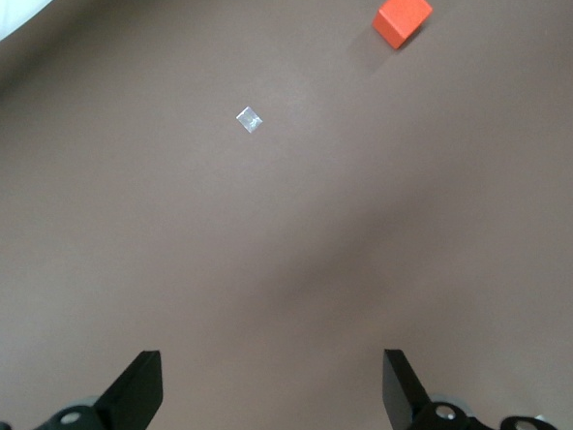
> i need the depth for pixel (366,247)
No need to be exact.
55 cm.
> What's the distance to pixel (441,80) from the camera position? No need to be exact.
52 cm.
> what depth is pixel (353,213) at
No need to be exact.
55 cm.
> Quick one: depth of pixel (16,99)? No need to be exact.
53 cm.
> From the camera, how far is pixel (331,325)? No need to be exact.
57 cm.
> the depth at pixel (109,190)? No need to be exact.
55 cm.
